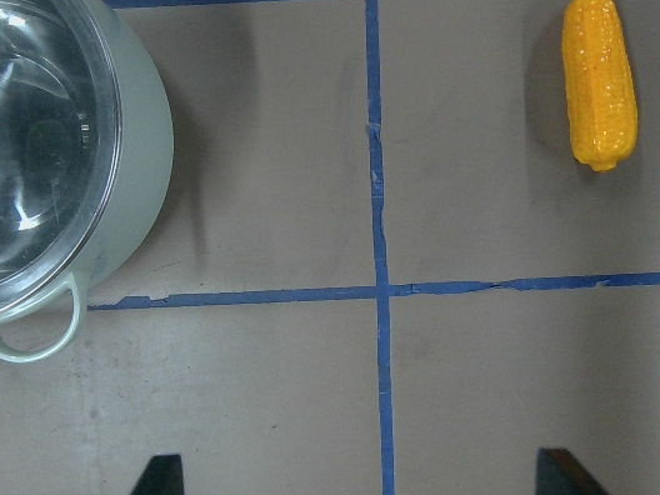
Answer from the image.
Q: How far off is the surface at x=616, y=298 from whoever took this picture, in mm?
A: That's 475 mm.
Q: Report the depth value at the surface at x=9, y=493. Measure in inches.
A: The surface at x=9, y=493 sits about 18.8 in away.
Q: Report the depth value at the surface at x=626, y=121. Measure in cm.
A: That's 42.3 cm.
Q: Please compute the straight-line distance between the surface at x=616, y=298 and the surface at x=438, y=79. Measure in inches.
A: Roughly 9.0 in in a straight line.
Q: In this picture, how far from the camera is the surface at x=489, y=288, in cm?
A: It's about 47.3 cm away.
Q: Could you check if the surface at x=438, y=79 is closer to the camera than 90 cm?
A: Yes.
